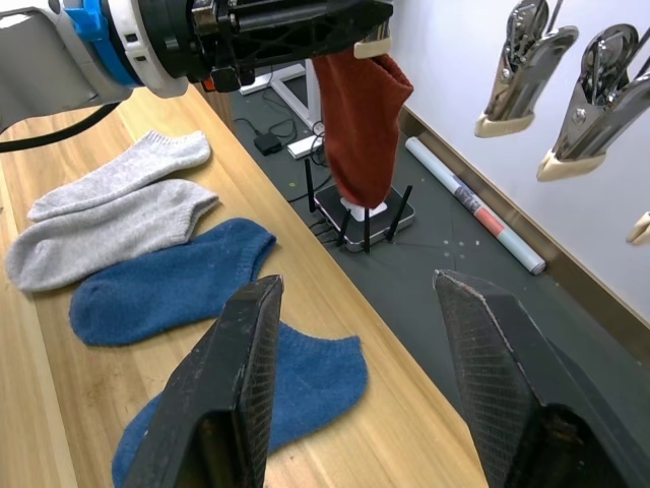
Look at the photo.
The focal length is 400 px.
**Give me the depth of point (68, 165). Reply in plain English.**
45.3 cm or so.

**Give me the range from the camera to point (46, 42). Reply in plain English.**
Roughly 19.1 cm from the viewpoint.

**If you measured from the camera, would point (395, 229) or point (430, 428) be closer? Reply in plain English.**
It looks like point (430, 428) is nearer.

**Depth estimate for point (383, 224), please. Reply in plain English.**
Close to 116.4 cm.

**What distance separates point (40, 426) from the camera? Reply in plain English.**
Depth: 28.6 cm.

